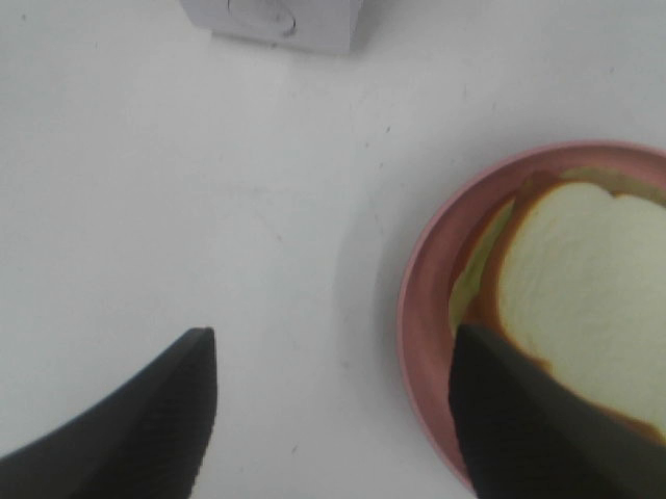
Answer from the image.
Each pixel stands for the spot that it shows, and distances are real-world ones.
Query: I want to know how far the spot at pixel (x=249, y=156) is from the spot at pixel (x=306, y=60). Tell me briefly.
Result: ~69 mm
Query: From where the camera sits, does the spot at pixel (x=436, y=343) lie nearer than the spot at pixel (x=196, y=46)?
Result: yep
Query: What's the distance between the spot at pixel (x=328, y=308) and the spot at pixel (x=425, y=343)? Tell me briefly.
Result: About 57 mm apart.
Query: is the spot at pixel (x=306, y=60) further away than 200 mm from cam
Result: yep
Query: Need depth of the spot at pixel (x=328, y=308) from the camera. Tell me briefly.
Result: 296 mm or so.
